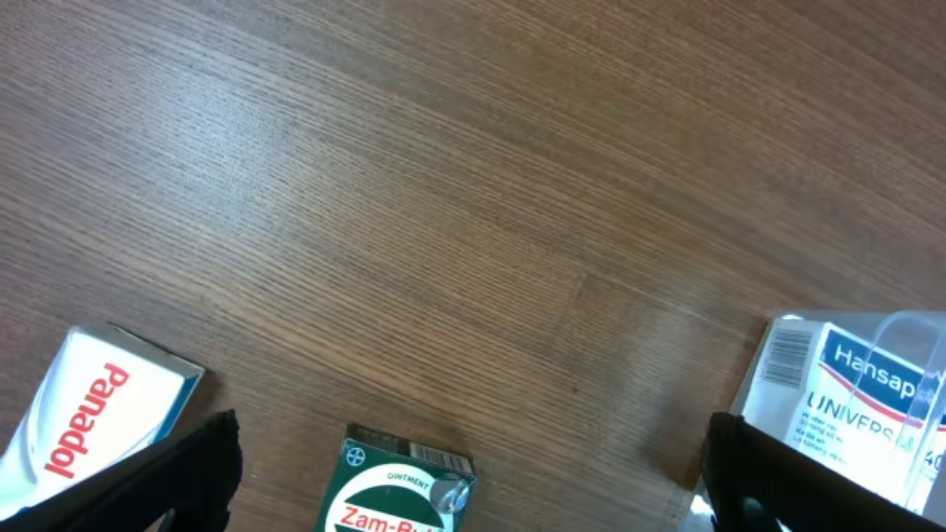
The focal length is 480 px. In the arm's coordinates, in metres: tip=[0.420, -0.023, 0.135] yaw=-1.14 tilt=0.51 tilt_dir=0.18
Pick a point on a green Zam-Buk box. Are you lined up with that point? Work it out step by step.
Green Zam-Buk box: at (402, 481)
Going straight down, the gripper lands at: (431, 344)
Gap right in the picture ≈ -0.014 m
Gap up in the picture ≈ -0.056 m
Picture right, in the arm's axes = (cos(yaw), sin(yaw)) = (cos(-1.14), sin(-1.14)) = (0.418, -0.909)
Picture up, in the arm's axes = (-sin(yaw), cos(yaw)) = (0.909, 0.418)
Move = gap right × picture right + gap up × picture up = -0.014 × (0.418, -0.909) + (-0.056) × (0.909, 0.418) = (-0.057, -0.011) m
Target = tip + move = (0.420, -0.023) + (-0.057, -0.011) = (0.363, -0.034) m
Length of the move = √((-0.057)² + (-0.011)²) = 0.058 m
Lined up (within 0.02 m)? 0.058 ≥ 0.02, so no
